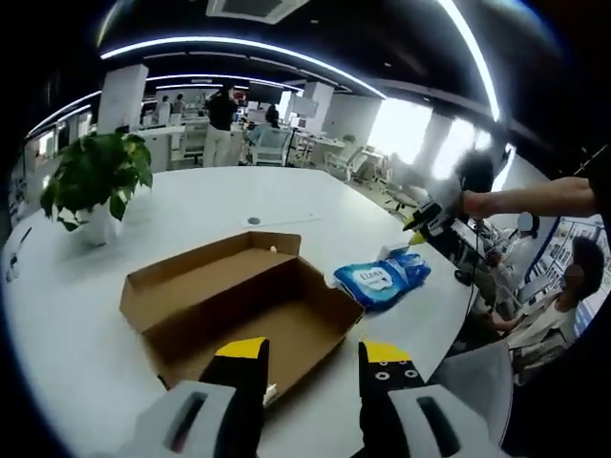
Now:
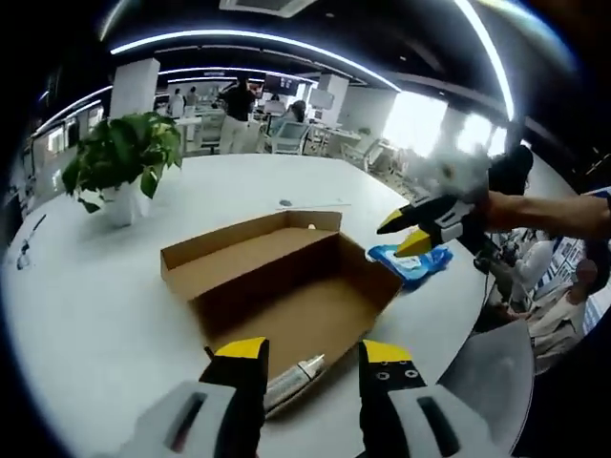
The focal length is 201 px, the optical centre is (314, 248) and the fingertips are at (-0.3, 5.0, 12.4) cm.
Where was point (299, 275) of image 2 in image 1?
[260, 299]
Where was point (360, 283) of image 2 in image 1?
[320, 309]
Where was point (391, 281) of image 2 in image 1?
[352, 306]
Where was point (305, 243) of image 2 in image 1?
[264, 268]
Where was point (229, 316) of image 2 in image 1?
[188, 342]
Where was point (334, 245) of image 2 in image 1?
[294, 269]
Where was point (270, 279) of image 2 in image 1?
[230, 304]
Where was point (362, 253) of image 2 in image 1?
[321, 278]
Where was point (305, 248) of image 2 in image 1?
[264, 273]
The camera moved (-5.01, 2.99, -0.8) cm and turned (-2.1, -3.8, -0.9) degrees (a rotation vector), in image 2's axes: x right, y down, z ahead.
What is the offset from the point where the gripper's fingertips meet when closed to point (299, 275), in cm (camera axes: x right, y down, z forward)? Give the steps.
Same point in image 1: (260, 299)
Lens distortion: too large to triangulate
Estimated depth ≈ 35.2 cm
Right of the camera = (x - centre x) · depth / focal length = (299 - 314) · 35.2 / 201 = -2.6 cm
Down from the camera = (y - centre y) · depth / focal length = (275 - 248) · 35.2 / 201 = 4.7 cm
Offset = (right, down, depth) - fingertips = (-2.6, 4.7, 35.2) - (-0.3, 5.0, 12.4) = (-2.3, -0.3, 22.8) cm
Is that point where the fingertips would close? no
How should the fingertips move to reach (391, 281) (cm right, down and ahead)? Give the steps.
Same point in image 1: (352, 306)
Lens distortion: too large to triangulate
Estimated depth ≈ 32.3 cm
Right of the camera ≈ 13.2 cm
Down from the camera ≈ 5.6 cm
Offset = (right, down, depth) - fingertips = (13.2, 5.6, 32.3) - (-0.3, 5.0, 12.4) = (13.5, 0.6, 19.9) cm
Is that point where the fingertips would close? no
